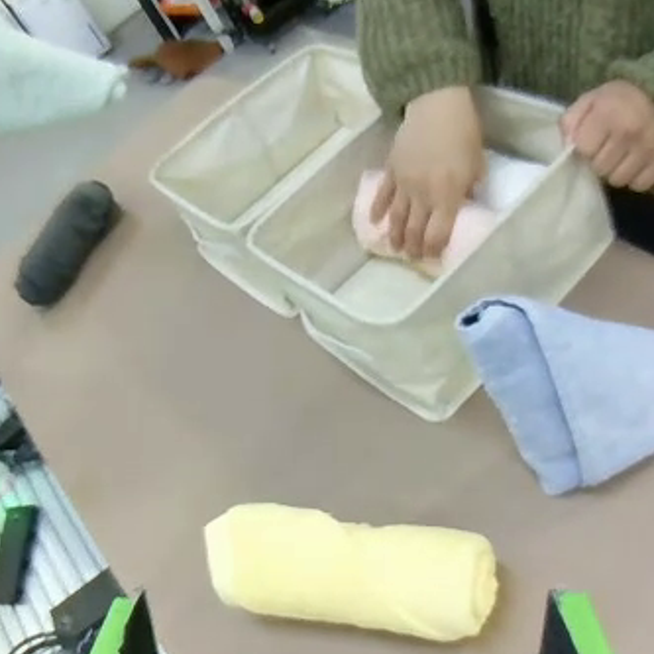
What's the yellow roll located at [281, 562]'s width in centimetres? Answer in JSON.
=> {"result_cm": 7.7}
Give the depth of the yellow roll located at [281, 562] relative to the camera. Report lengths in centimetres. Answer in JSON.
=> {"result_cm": 54.1}
